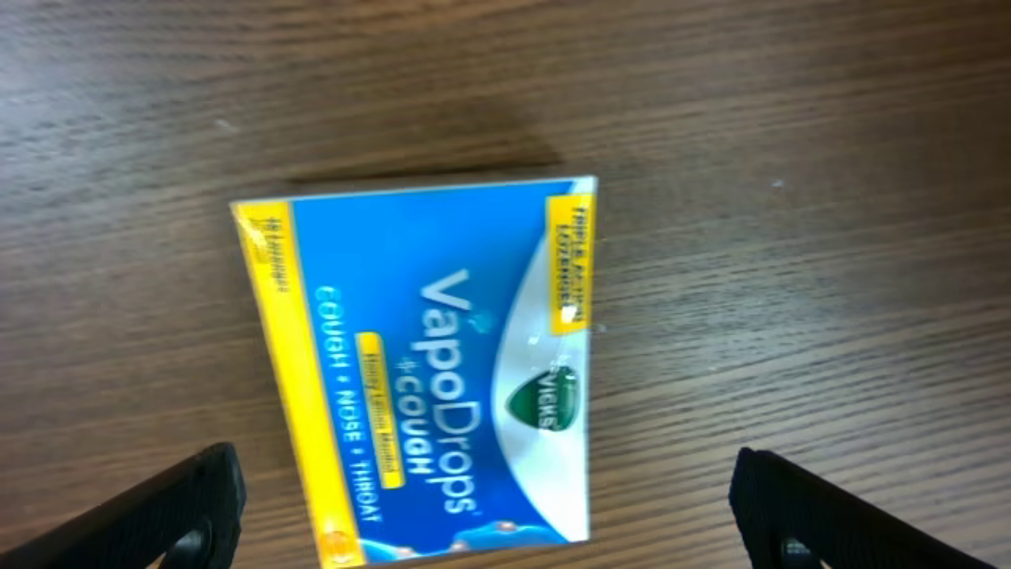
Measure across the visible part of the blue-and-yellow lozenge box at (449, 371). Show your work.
Real size ≈ 7.5 cm
Endpoints: (279, 385), (587, 361)
Apparent size = √((587 − 279)² + (385 − 361)²) = 309 px
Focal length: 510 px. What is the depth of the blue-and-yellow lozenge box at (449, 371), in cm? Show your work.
Depth = focal length × real size ÷ apparent size = 510 × 7.5 ÷ 309 = 12.4 cm
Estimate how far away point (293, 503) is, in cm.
17.5
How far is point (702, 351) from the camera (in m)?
0.168
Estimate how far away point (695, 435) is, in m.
0.182
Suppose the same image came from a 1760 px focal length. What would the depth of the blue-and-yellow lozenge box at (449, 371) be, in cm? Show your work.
Depth = focal length × real size ÷ apparent size = 1760 × 7.5 ÷ 309 = 42.7 cm
